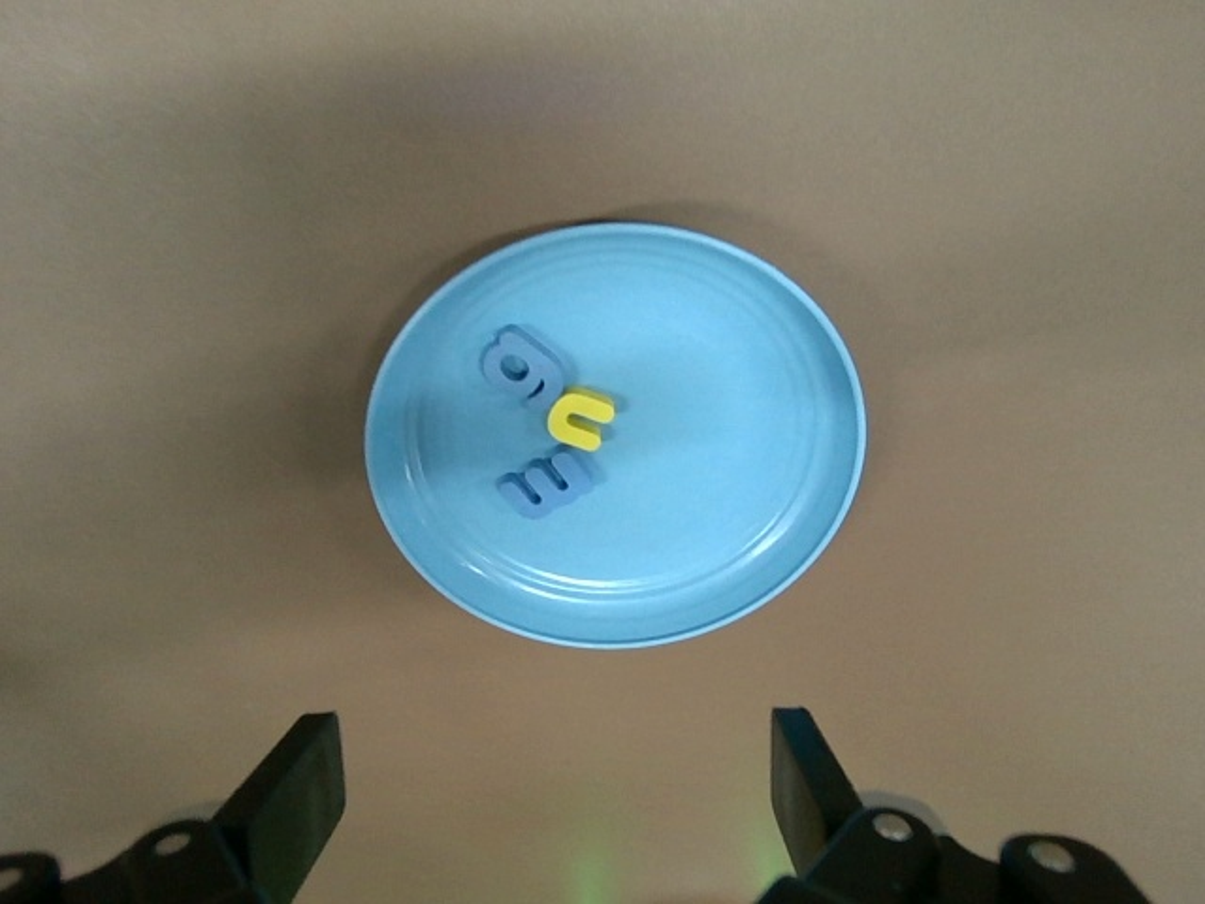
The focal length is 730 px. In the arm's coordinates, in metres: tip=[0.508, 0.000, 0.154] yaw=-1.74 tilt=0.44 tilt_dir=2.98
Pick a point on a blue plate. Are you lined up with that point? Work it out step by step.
Blue plate: at (725, 466)
Where the gripper would land: (572, 408)
Gap right in the image ≈ 0.066 m
Gap up in the image ≈ -0.033 m
Image right, in the arm's axes = (cos(yaw), sin(yaw)) = (cos(-1.74), sin(-1.74)) = (-0.168, -0.986)
Image up, in the arm's axes = (-sin(yaw), cos(yaw)) = (0.986, -0.168)
Move = gap right · image right + gap up · image up = 0.066 · (-0.168, -0.986) + (-0.033) · (0.986, -0.168) = (-0.044, -0.060) m
Goal = tip + move = (0.508, 0.000) + (-0.044, -0.060) = (0.464, -0.060) m
Length of the move = √((-0.044)² + (-0.060)²) = 0.074 m
Lined up (within 0.02 m)? 0.074 ≥ 0.02, so no
